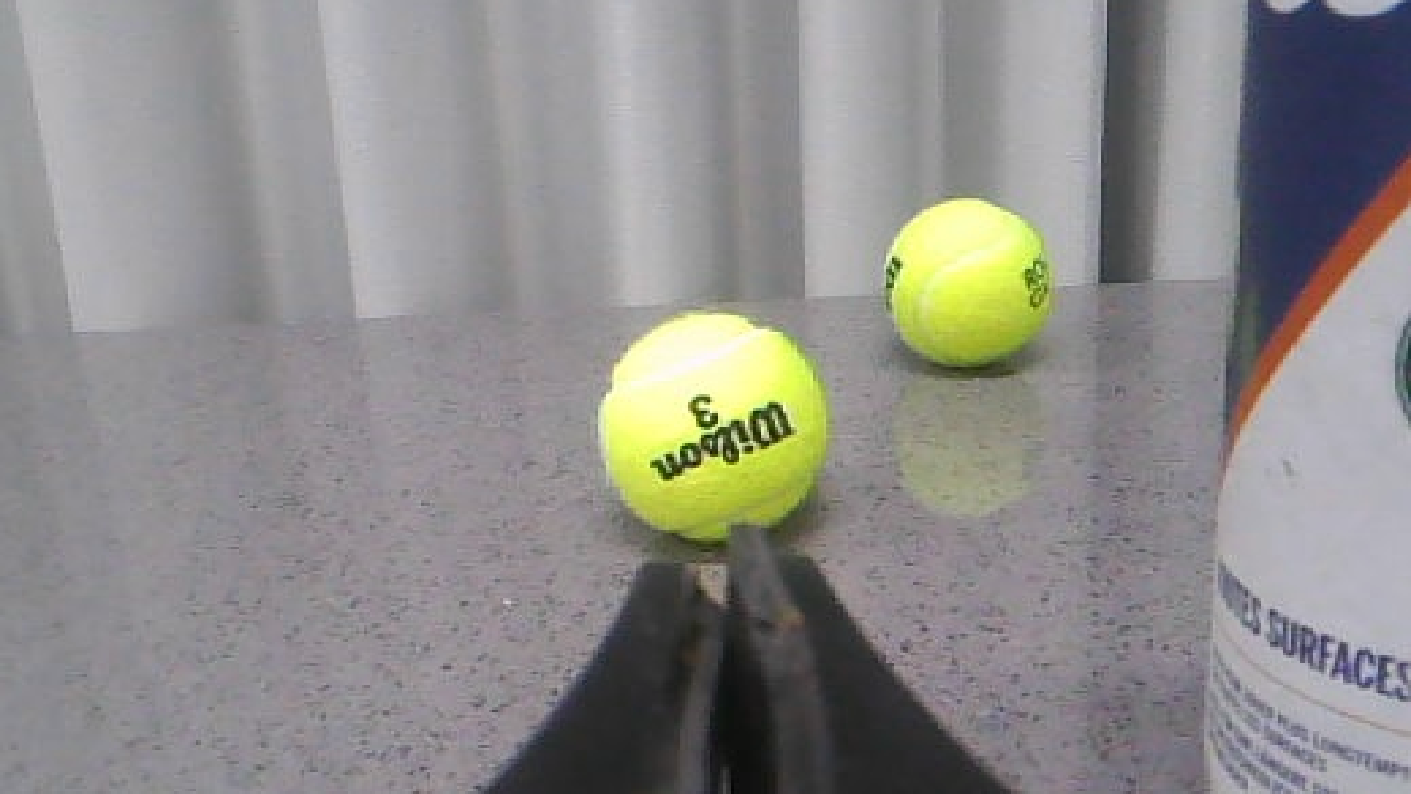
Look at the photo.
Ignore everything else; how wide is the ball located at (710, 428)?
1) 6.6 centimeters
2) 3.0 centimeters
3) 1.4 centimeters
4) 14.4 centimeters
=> 1
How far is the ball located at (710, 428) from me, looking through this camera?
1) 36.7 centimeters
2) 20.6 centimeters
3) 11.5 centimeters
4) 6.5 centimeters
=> 1
